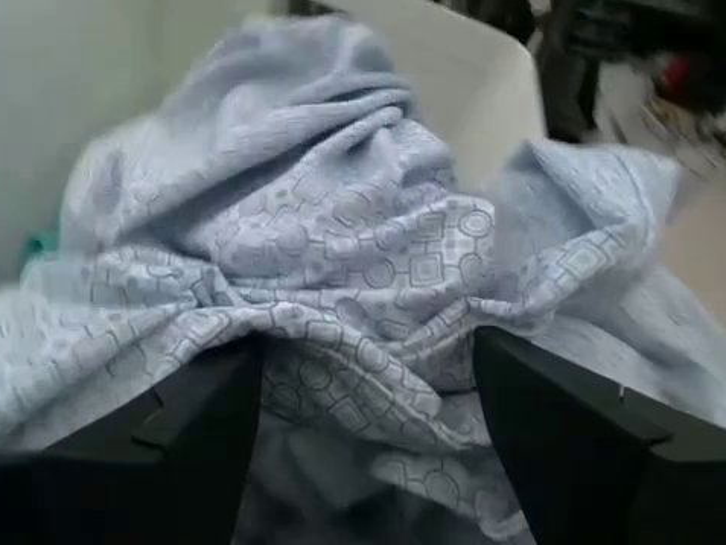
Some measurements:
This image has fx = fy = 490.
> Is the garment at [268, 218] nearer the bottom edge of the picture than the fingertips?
no
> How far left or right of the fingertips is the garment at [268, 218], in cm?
left: 2.3
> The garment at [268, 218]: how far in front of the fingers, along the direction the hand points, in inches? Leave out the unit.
0.4
